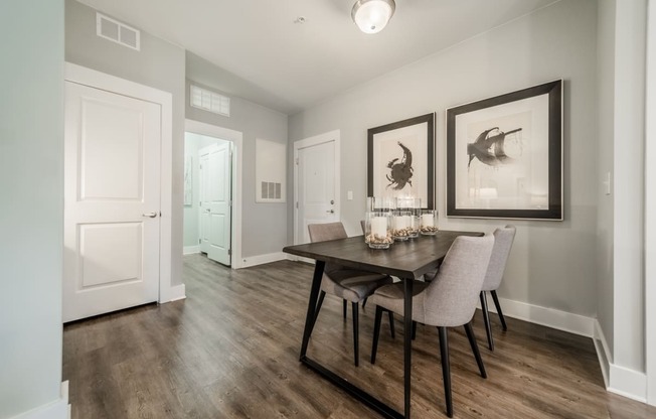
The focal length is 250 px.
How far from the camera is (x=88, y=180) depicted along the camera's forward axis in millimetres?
2232

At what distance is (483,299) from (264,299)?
2.07 m

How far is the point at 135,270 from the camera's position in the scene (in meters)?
2.50

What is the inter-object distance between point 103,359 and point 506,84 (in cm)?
390

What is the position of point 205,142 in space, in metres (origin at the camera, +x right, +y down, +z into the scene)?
(-2.45, -1.34, 5.00)

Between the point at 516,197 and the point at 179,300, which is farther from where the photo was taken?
the point at 179,300

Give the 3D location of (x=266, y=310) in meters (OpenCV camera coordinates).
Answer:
(-0.61, 0.99, 2.45)

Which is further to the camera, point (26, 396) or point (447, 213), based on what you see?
point (447, 213)

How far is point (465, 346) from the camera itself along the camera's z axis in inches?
71.2

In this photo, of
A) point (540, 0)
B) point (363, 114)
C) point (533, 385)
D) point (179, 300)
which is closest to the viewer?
point (533, 385)

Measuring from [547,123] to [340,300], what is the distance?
2520 mm

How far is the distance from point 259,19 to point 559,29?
257 cm

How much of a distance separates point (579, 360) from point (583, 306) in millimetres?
553

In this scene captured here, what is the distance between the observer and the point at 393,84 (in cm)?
317

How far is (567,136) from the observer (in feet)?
6.73

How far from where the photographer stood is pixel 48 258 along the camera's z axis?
1.08 metres

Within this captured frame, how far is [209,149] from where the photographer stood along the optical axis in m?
4.68

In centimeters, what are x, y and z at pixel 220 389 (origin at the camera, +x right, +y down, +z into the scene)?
(-59, 100, 139)

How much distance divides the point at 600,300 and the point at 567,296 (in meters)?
0.24

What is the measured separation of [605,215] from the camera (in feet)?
5.32

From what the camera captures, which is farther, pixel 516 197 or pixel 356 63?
pixel 356 63

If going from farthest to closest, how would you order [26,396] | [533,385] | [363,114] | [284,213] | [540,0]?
[284,213], [363,114], [540,0], [533,385], [26,396]

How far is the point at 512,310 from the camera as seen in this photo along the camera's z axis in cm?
231
